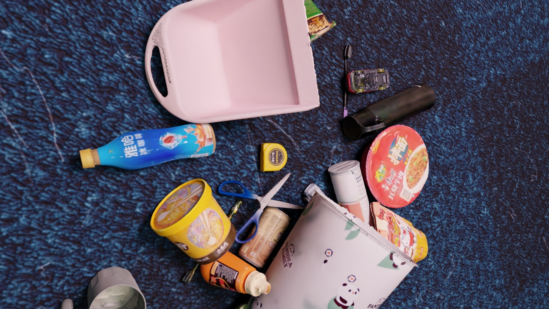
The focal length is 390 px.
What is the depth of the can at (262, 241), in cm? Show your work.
Edges: (280, 210), (248, 262)
Actual size across the line of sight ≈ 12.3 cm
Size in the image = √((280 - 248)² + (262 - 210)²) = 61 px
Depth = focal length · actual size / size in the image = 390 · 12.3 / 61 = 78.6 cm
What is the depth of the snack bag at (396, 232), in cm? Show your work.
Edges: (370, 207), (427, 253)
Actual size across the line of sight ≈ 16.8 cm
Size in the image = √((427 - 370)² + (253 - 207)²) = 73 px
Depth = focal length · actual size / size in the image = 390 · 16.8 / 73 = 89.8 cm
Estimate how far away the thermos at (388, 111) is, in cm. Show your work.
Edges: (343, 131), (434, 91)
Actual size across the line of sight ≈ 23.0 cm
Size in the image = √((434 - 343)² + (131 - 91)²) = 99 px
Depth = focal length · actual size / size in the image = 390 · 23.0 / 99 = 90.6 cm
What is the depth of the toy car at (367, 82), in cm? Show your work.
Edges: (346, 82), (389, 78)
Actual size across the line of sight ≈ 10.0 cm
Size in the image = √((389 - 346)² + (82 - 78)²) = 43 px
Depth = focal length · actual size / size in the image = 390 · 10.0 / 43 = 90.7 cm
